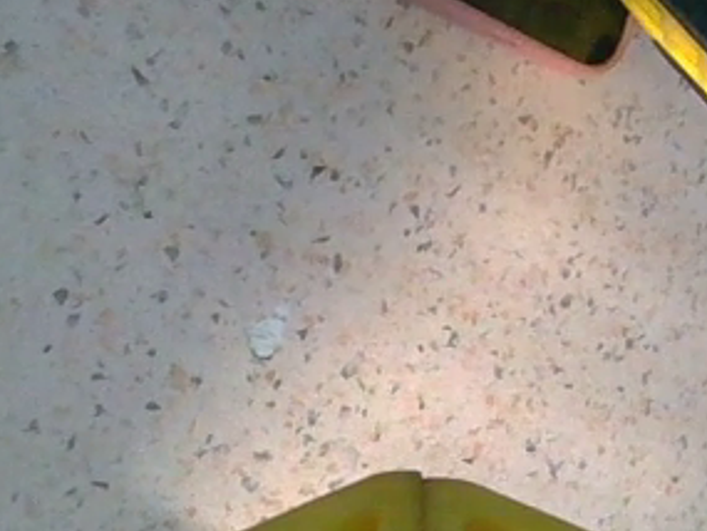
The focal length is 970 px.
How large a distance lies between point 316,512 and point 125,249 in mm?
90

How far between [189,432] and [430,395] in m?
0.057

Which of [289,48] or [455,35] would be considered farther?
[455,35]

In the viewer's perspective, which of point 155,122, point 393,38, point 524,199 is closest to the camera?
point 155,122

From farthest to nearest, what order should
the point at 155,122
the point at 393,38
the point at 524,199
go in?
1. the point at 524,199
2. the point at 393,38
3. the point at 155,122

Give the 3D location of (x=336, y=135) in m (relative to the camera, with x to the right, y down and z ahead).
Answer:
(-0.003, -0.025, 0.184)

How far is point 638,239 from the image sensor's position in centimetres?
24.4

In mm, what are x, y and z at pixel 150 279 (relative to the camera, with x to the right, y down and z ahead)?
(-34, 2, 166)

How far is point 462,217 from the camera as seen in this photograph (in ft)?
0.679

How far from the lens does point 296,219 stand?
18.2 cm

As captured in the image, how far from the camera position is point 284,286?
0.183 meters

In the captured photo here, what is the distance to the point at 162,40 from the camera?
160mm

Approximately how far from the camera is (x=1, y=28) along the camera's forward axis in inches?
5.70

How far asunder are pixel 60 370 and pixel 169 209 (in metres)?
0.031

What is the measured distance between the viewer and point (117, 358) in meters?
0.165

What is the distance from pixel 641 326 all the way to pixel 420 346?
76mm

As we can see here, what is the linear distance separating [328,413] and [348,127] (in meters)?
0.056

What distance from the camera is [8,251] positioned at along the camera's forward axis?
15.2 centimetres

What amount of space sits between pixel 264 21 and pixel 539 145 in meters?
0.077

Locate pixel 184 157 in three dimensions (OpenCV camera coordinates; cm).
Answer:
(-2.9, -1.9, 16.6)

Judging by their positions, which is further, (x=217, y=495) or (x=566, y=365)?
(x=566, y=365)

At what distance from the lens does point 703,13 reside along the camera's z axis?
16.5 cm

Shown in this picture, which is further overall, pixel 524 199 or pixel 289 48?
pixel 524 199
